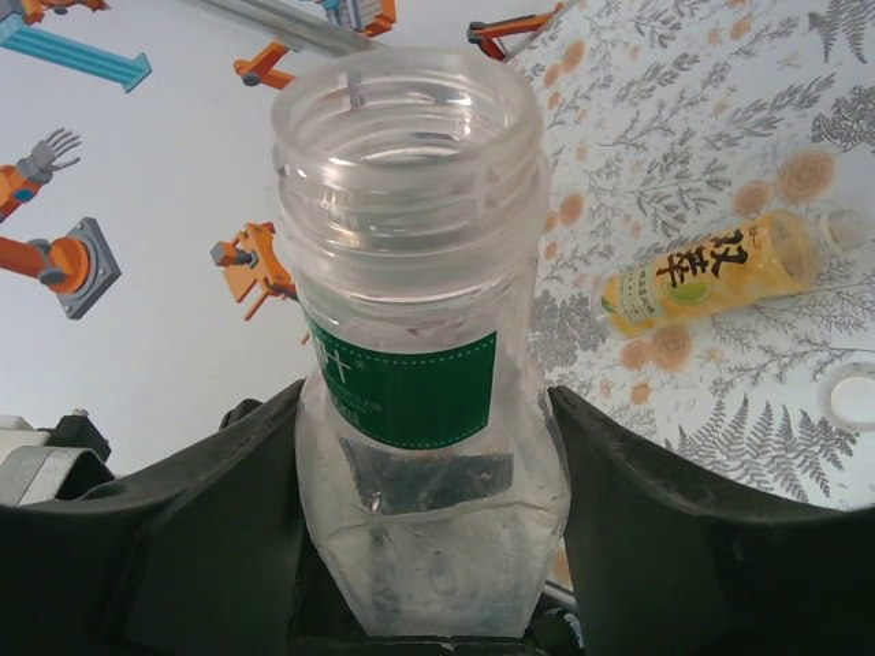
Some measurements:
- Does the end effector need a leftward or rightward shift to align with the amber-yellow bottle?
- right
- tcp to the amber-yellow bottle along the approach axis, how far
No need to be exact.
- 195 mm
